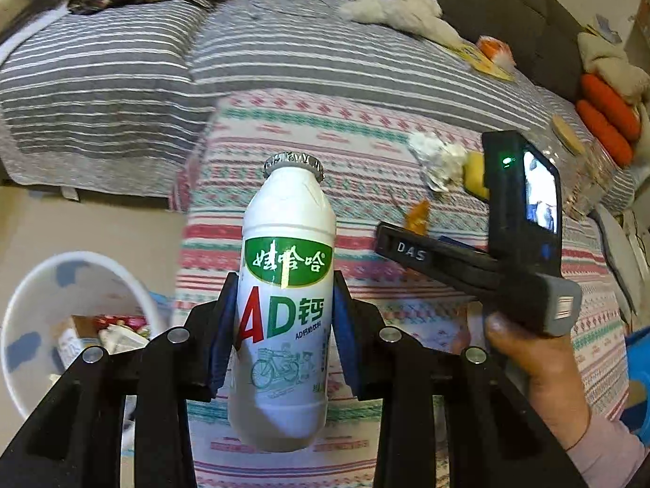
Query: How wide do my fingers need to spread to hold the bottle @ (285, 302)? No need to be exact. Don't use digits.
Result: Thirty-five millimetres.
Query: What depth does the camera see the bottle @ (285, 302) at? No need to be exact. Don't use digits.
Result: Ninety-seven millimetres.
